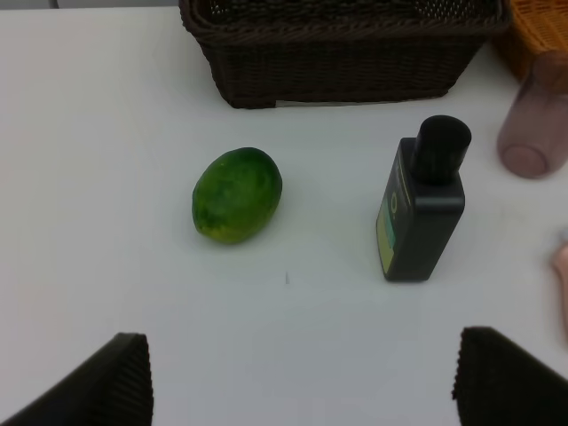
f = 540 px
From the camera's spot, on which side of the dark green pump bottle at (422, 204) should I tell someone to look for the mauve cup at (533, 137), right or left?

right

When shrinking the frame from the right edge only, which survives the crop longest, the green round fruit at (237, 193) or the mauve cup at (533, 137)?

the green round fruit

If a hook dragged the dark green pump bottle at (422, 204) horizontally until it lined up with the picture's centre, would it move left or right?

left

